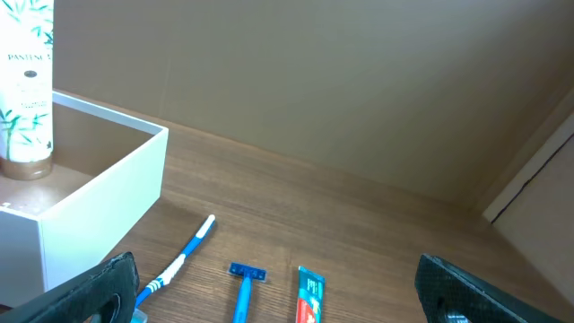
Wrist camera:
wrist-cam fingertip alignment to the toothpaste at pixel (311, 282) (inches; positive means left and down)	[-1, 7]
approach-axis distance from fingertips to the toothpaste at pixel (311, 282) (inches)	7
